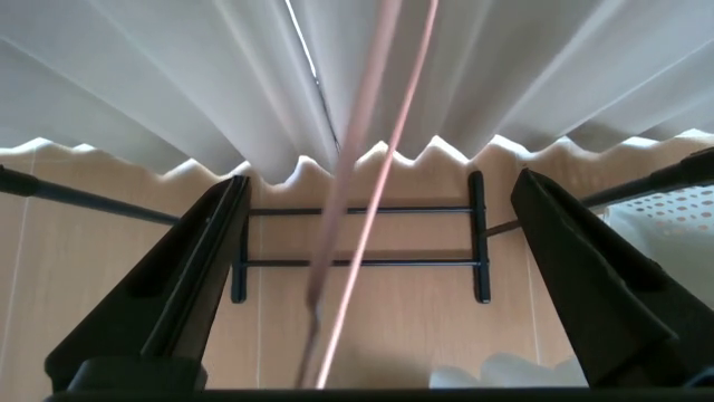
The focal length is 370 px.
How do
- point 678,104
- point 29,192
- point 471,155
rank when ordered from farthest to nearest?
point 471,155 > point 678,104 > point 29,192

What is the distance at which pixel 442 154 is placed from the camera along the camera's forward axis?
3.976ft

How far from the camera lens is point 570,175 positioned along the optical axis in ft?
3.70

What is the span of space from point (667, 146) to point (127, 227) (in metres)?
1.76

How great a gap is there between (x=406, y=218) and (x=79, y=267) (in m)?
1.08

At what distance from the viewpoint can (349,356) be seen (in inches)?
42.88

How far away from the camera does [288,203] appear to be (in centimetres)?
120.2

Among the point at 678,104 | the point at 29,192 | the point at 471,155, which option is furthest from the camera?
the point at 471,155

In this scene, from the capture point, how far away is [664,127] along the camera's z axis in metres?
0.93

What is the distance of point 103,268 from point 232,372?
550 millimetres

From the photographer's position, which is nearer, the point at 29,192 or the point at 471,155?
the point at 29,192

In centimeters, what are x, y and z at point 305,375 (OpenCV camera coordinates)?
(-14.5, 52.1, 108.3)

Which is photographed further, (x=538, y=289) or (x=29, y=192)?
(x=538, y=289)

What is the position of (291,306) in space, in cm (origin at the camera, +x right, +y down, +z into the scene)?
(-19.2, 32.7, 113.0)

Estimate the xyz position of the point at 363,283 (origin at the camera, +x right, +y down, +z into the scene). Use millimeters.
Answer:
(29, 255, 1135)

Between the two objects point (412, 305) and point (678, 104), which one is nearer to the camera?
point (678, 104)

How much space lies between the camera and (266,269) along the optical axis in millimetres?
1161

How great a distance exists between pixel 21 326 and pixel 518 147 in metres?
1.68

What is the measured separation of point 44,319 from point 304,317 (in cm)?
83.8

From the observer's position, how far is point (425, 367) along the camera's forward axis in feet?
3.51

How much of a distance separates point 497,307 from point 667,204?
509 mm

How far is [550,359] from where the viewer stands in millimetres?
1050

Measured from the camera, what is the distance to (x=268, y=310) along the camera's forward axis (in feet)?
3.71
